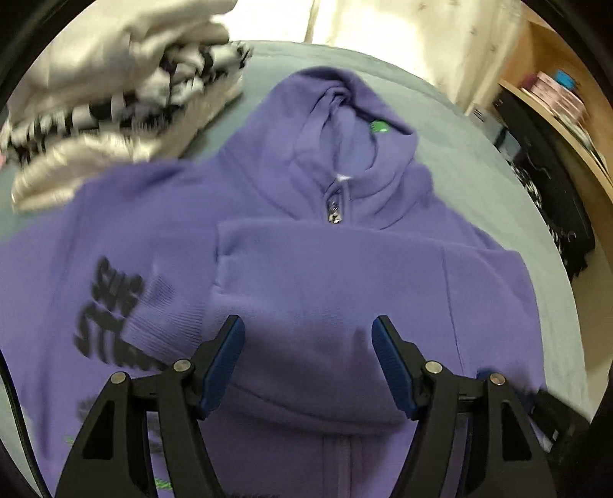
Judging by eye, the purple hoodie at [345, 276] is 0.158 metres from the camera.
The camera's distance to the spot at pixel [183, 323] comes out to 0.116 metres.
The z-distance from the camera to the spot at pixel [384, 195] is 0.205 metres.
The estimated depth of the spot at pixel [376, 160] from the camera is 0.225 metres.
